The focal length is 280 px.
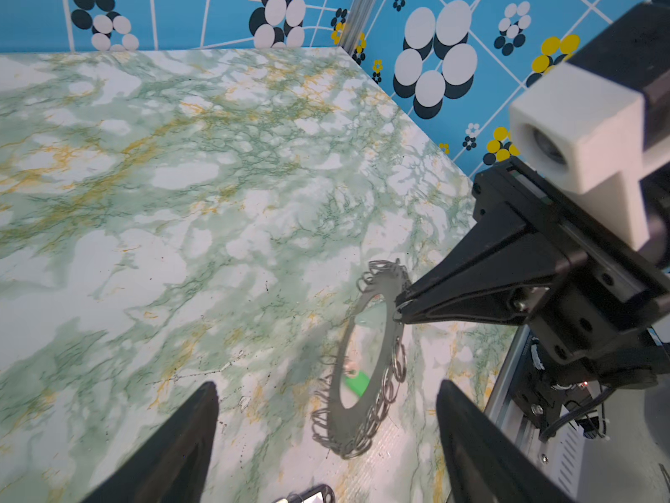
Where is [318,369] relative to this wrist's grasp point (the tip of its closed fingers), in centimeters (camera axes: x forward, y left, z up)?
(21.7, 1.4, -7.4)

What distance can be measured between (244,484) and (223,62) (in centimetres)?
58.3

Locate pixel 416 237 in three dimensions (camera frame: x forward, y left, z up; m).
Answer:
(0.484, -0.138, 0.024)

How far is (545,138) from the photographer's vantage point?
0.10m

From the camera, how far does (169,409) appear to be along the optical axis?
0.24 meters

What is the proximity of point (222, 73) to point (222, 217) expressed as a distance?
294mm

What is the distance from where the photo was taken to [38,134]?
300mm

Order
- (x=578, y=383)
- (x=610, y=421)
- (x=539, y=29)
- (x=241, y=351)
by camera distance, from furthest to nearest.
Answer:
(x=539, y=29) > (x=610, y=421) > (x=578, y=383) > (x=241, y=351)

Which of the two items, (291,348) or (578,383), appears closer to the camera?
(291,348)

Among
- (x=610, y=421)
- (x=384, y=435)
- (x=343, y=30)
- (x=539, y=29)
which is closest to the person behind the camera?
(x=384, y=435)

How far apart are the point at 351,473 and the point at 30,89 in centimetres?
54.6

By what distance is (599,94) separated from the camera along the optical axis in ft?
0.28

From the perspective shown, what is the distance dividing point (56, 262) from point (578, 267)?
1.296ft

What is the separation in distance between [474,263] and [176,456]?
149 mm

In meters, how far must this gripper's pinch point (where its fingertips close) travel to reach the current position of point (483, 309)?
0.12

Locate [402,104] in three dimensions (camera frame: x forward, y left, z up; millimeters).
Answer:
(758, -185, 379)

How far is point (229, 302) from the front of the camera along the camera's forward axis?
1.005 feet

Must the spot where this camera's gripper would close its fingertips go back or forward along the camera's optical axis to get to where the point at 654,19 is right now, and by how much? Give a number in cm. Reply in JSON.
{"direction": "back", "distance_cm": 1.7}

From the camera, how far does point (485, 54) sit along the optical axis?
0.59m

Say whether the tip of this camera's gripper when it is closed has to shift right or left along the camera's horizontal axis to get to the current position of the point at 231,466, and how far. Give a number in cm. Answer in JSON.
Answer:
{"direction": "left", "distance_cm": 8.4}

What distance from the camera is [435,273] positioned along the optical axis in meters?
0.16

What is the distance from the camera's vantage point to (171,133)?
37.5 cm

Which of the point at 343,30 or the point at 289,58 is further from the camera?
the point at 343,30

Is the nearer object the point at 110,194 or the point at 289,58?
the point at 110,194

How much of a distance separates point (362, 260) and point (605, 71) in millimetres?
335

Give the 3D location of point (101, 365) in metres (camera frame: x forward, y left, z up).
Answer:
(0.238, 0.199, -0.090)

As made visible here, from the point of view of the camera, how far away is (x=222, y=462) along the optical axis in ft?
0.80
